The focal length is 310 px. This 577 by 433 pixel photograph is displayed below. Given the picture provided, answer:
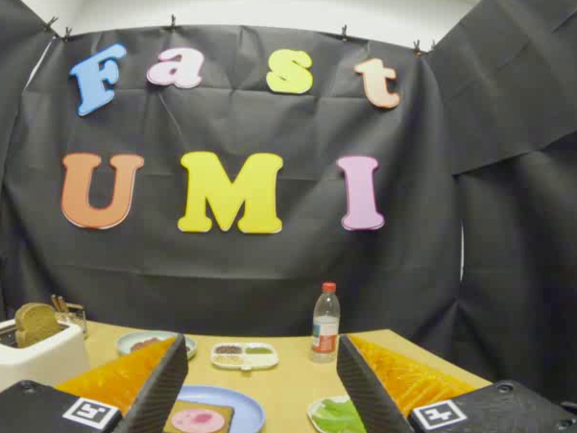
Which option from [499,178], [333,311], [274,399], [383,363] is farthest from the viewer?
[499,178]

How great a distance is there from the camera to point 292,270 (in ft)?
3.35

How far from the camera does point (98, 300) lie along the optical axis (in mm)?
880

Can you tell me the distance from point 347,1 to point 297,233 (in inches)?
52.51

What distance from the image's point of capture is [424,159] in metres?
1.08

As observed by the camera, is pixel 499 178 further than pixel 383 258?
No

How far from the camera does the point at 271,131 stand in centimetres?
106.5

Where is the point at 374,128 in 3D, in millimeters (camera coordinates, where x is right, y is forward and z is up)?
(330, 1096, 380)

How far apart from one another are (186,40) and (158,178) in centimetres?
69.4

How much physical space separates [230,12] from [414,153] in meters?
1.07

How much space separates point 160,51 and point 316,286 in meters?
1.22

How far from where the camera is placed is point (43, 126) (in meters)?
0.85

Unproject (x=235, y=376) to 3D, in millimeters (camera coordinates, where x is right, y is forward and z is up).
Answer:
(-110, 579, -402)

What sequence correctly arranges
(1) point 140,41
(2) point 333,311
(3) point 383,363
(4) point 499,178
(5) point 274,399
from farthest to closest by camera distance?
(1) point 140,41
(4) point 499,178
(2) point 333,311
(5) point 274,399
(3) point 383,363

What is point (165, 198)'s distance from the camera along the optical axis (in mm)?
989

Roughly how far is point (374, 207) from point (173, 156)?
0.74 m

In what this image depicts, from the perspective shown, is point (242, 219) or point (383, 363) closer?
point (383, 363)

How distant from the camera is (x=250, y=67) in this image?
3.499 ft

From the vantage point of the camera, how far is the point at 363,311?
105.2 centimetres

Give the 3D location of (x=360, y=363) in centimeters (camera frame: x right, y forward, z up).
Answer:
(3.0, 11.3, -7.1)

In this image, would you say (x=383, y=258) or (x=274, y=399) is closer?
(x=274, y=399)

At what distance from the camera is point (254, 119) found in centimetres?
105.8

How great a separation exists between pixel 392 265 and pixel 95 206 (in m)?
1.08
